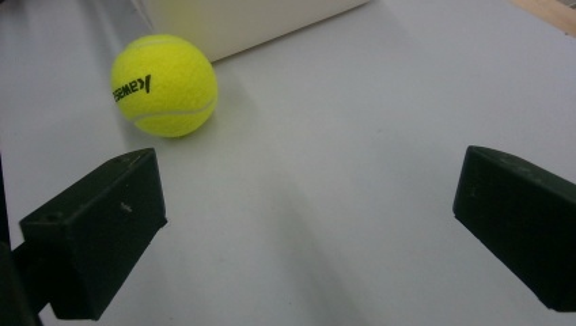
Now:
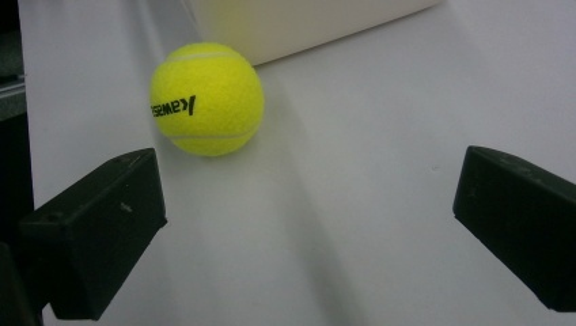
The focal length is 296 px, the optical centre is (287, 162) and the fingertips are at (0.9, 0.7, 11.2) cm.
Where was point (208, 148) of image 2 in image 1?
[167, 125]
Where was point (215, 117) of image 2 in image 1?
[170, 93]
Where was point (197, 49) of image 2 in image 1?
[150, 38]
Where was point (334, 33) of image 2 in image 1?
[279, 29]
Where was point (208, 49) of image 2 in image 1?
[160, 38]
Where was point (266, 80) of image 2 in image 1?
[222, 73]
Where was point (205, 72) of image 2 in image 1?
[158, 55]
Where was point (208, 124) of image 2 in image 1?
[164, 99]
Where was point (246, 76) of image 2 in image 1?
[196, 58]
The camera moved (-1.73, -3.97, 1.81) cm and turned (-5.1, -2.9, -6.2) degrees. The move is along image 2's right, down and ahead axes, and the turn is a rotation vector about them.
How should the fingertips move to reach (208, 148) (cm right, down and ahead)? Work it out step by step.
Same point in image 1: (167, 125)
Lens distortion: small
Without the rotation = (167, 125) rotated by (5.1, 2.9, 6.2) degrees = (188, 87)
Parallax in y = 87 - 148 = -61 px
Pixels from centre = 87 - 162 = -75 px
Depth = (focal length × move down - pixels from centre × move ahead) / parallax = (296 × (-3.97) - (-75) × 1.81) / (-61) = (-1175.12 - (-135.75)) / (-61) = -1039.37 / (-61) = 17.0 cm
Right of the camera = (x - centre x) × depth / focal length = (208 - 287) × 17.0 / 296 = -4.5 cm
Down from the camera = (y - centre y) × depth / focal length = (148 - 162) × 17.0 / 296 = -0.8 cm
Offset = (right, down, depth) - fingertips = (-4.5, -0.8, 17.0) - (0.9, 0.7, 11.2) = (-5.4, -1.5, 5.8) cm
Between the fingers? no
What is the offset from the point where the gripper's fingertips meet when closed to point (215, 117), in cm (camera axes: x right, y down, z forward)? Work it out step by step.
Same point in image 1: (170, 93)
Lens distortion: small
Without the rotation = (170, 93) rotated by (5.1, 2.9, 6.2) degrees = (194, 54)
Parallax in y = 54 - 117 = -63 px
Pixels from centre = 54 - 162 = -108 px
Depth = (focal length × move down - pixels from centre × move ahead) / parallax = (296 × (-3.97) - (-108) × 1.81) / (-63) = (-1175.12 - (-195.48)) / (-63) = -979.64 / (-63) = 15.5 cm
Right of the camera = (x - centre x) × depth / focal length = (215 - 287) × 15.5 / 296 = -3.8 cm
Down from the camera = (y - centre y) × depth / focal length = (117 - 162) × 15.5 / 296 = -2.4 cm
Offset = (right, down, depth) - fingertips = (-3.8, -2.4, 15.5) - (0.9, 0.7, 11.2) = (-4.7, -3.1, 4.3) cm
Between the fingers? no
